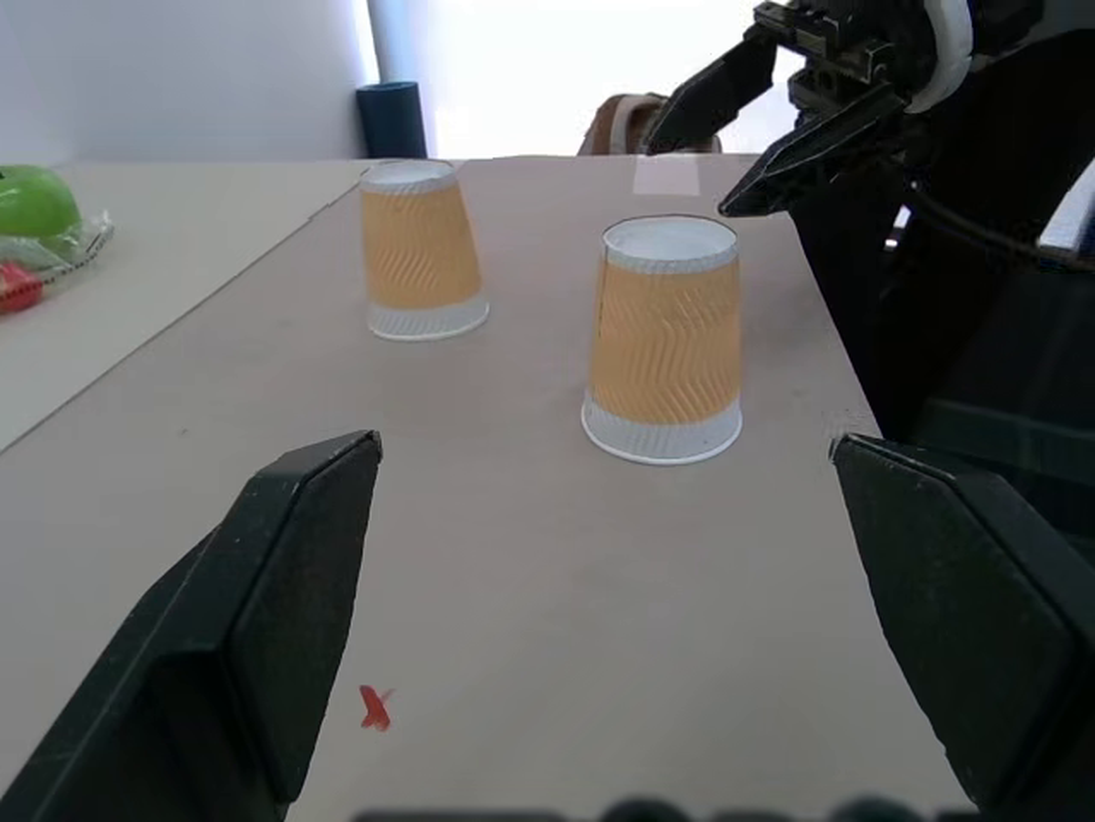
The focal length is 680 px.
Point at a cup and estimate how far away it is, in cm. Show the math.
Position in the image: (662, 398)
Endpoints: (662, 216), (662, 464)
Size in pixels = 464 - 216 = 248 px
Real size ≈ 10.1 cm
Depth = focal length × real size / size in pixels = 680 × 10.1 / 248 = 27.7 cm
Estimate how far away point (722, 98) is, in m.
0.329
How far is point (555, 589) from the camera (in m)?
0.225
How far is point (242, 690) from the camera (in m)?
0.061
